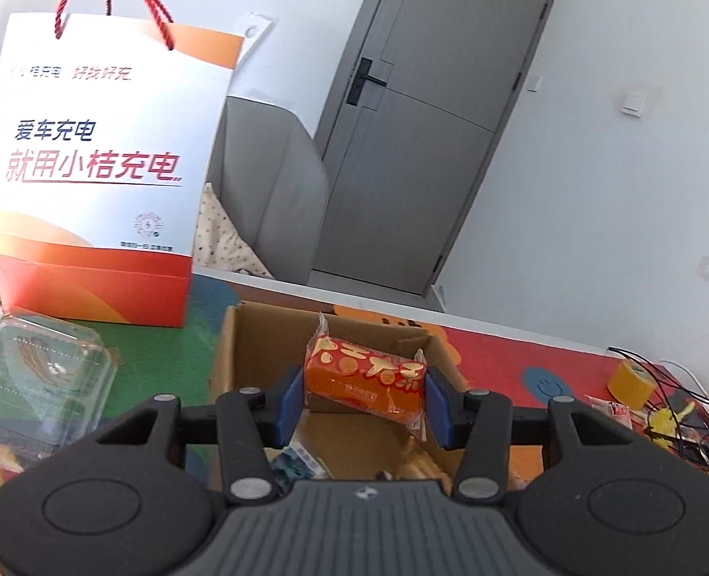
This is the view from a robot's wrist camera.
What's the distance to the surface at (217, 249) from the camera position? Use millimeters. approximately 754 millimeters
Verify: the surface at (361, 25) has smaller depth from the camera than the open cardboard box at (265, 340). nope
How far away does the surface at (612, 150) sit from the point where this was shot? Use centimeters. approximately 100.8 centimeters
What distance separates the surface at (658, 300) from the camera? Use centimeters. approximately 78.1 centimeters
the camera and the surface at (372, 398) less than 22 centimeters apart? yep
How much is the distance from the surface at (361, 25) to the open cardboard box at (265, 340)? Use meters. approximately 1.651 meters
